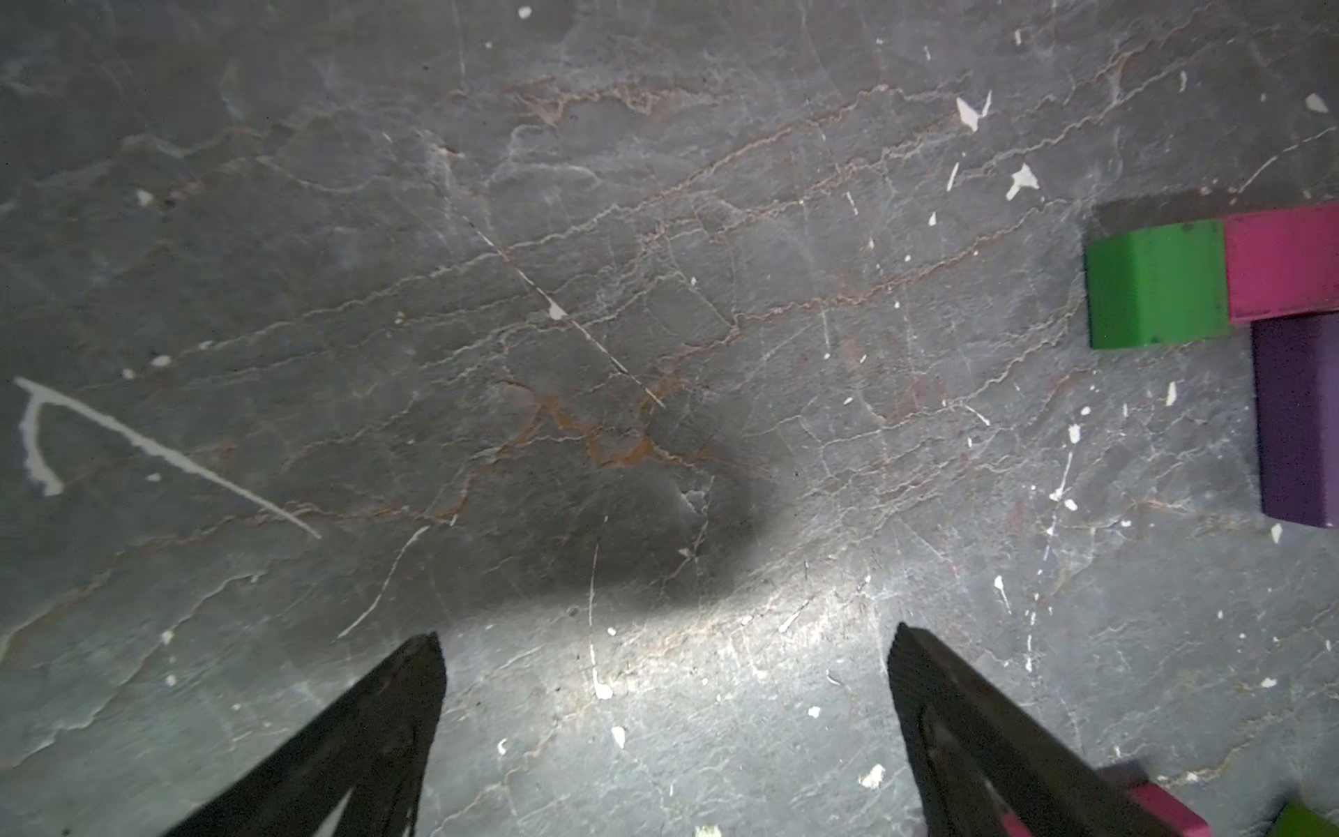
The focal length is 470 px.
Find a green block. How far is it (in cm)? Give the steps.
Location: (1155, 271)
Edge pixels: (1151, 228), (1162, 342)
Apparent span = sqrt((1162 - 1151)^2 + (342 - 228)^2) = 115 px
Actual span ≈ 2.9 cm
Depth = focal length * actual span / apparent span = 470 * 2.9 / 115 = 11.9 cm
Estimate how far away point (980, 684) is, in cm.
7.6
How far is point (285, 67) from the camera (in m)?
0.109
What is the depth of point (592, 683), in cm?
12.5
